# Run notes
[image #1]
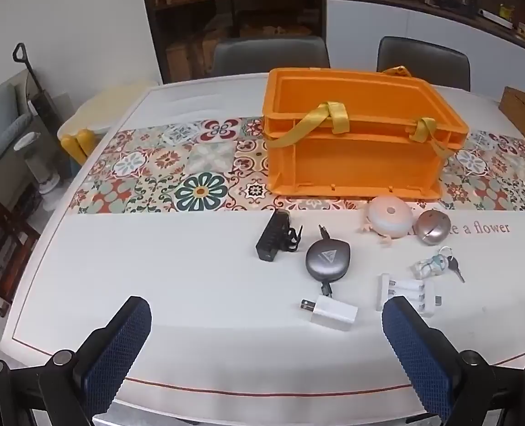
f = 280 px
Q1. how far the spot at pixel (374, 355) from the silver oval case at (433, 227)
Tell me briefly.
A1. ~19.7 centimetres

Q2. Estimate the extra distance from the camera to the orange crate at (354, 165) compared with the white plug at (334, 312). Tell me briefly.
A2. Estimated 11.4 centimetres.

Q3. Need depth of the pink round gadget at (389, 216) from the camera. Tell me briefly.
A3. 35.8 centimetres from the camera.

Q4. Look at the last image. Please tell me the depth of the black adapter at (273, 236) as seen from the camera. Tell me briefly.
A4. The camera is 35.7 centimetres from the black adapter at (273, 236).

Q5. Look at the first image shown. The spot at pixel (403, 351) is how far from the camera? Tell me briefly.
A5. 8.6 centimetres from the camera.

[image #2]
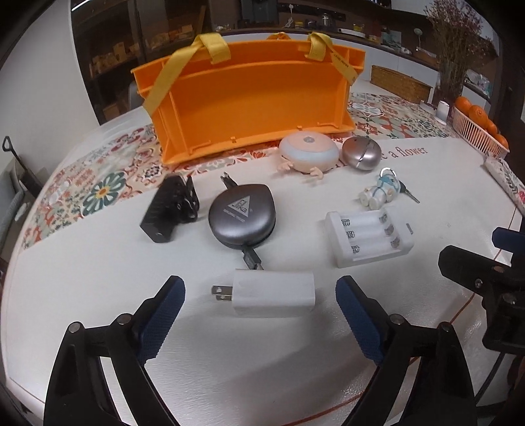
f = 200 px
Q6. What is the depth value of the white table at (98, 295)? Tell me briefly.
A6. It's 13.8 centimetres away.

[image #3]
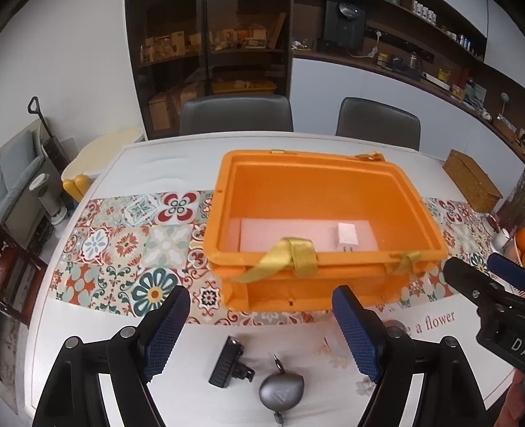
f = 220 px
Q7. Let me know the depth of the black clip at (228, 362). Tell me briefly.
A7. 21.9 centimetres from the camera.

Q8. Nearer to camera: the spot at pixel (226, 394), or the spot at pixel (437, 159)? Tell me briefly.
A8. Pretty sure it's the spot at pixel (226, 394).

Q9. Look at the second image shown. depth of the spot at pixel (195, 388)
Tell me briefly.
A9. Roughly 9.6 centimetres from the viewpoint.

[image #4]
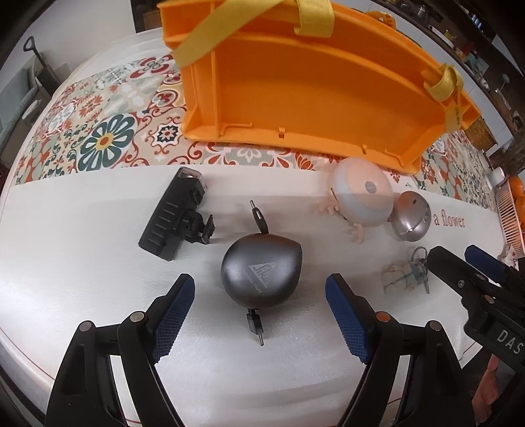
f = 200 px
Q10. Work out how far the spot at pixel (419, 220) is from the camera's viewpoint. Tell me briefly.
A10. Estimated at 16.0 centimetres.

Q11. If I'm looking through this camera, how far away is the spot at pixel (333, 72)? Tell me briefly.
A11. Roughly 11.1 centimetres.

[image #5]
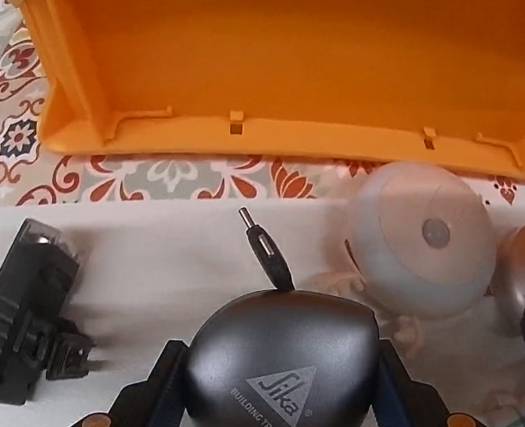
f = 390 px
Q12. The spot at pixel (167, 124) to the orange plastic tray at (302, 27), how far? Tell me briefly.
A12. About 7.6 centimetres apart.

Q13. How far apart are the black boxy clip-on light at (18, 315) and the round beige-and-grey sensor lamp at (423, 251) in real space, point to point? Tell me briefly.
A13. Roughly 15.2 centimetres.

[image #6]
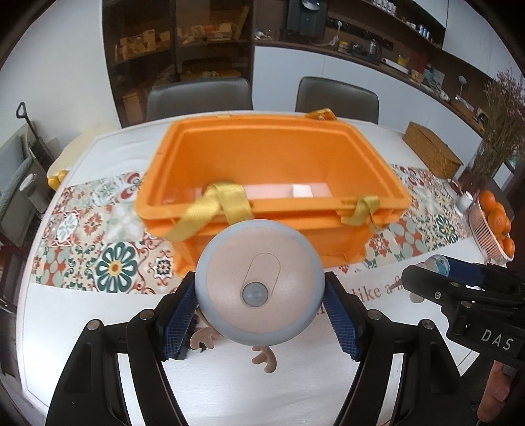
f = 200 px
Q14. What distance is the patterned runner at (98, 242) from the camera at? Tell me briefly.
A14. I'd estimate 28.5 centimetres.

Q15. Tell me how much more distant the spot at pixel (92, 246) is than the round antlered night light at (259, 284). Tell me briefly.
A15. 18.6 centimetres farther.

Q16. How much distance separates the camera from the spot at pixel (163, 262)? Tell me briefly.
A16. 27.8 centimetres.

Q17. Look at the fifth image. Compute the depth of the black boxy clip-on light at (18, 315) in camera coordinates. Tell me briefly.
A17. Maybe 11.9 centimetres.

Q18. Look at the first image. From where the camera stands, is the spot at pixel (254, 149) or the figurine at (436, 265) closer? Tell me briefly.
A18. I'd say the figurine at (436, 265).

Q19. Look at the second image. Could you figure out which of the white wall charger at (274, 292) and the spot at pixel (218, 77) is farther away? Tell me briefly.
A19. The spot at pixel (218, 77).

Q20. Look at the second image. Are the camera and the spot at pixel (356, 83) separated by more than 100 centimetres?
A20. No.

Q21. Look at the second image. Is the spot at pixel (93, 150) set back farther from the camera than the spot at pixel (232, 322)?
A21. Yes.

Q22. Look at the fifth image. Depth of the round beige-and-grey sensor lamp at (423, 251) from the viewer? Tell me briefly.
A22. 13.8 centimetres or so.

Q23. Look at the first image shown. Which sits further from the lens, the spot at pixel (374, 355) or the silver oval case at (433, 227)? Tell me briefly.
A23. The silver oval case at (433, 227) sits farther back.

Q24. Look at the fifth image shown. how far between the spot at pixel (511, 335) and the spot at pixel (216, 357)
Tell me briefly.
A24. 14.8 centimetres

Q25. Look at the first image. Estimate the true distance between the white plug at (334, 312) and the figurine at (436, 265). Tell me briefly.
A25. My estimate is 15.8 centimetres.

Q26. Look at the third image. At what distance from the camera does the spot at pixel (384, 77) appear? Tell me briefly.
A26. Looks like 88.1 centimetres.

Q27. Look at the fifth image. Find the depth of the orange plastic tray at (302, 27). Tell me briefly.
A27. Roughly 13.0 centimetres.

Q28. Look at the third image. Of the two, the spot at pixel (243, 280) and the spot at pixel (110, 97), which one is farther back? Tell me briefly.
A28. The spot at pixel (110, 97), it's more distant.

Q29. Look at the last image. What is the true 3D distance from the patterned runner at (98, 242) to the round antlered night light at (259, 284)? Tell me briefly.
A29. Looks like 35.6 centimetres.

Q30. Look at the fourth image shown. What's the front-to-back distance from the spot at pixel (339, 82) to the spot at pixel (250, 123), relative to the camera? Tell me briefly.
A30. Close to 5.5 centimetres.

